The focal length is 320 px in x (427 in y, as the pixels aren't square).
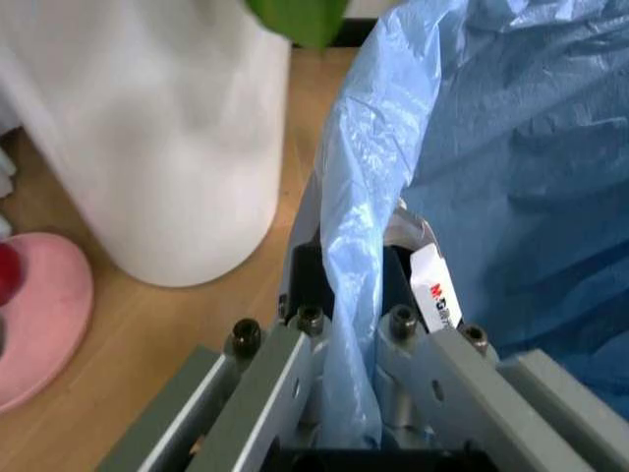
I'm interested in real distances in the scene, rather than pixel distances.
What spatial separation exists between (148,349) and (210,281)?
11.5 cm

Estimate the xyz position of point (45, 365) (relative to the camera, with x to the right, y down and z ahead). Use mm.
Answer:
(-357, 130, 421)

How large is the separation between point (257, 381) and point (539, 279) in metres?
0.221

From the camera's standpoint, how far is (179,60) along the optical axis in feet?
0.878

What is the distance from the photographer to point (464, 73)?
0.158 metres

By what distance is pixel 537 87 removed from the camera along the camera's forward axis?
160 millimetres

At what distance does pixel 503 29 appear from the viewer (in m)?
0.142

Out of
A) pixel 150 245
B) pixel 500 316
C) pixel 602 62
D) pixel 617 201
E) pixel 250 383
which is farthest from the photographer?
pixel 150 245

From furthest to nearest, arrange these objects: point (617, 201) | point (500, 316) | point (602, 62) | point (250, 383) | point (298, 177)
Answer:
point (298, 177), point (500, 316), point (617, 201), point (602, 62), point (250, 383)

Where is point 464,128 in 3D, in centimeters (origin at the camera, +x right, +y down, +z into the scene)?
(8.6, -4.6, 17.6)

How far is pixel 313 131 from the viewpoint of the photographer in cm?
68.5

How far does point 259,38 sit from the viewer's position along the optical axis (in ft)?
0.989

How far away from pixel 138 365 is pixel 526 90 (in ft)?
1.635

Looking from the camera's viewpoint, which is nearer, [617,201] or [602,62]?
[602,62]

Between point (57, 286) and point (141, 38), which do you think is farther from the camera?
point (57, 286)

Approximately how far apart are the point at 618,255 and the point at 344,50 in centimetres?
75.0

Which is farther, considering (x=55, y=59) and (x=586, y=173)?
(x=55, y=59)

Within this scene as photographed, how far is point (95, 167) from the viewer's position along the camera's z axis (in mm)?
332

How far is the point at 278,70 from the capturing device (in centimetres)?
35.3

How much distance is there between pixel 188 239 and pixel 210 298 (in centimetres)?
10.8

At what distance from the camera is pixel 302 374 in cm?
8.5

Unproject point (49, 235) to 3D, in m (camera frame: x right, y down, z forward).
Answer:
(-0.405, -0.002, 0.484)

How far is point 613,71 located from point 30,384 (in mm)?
608
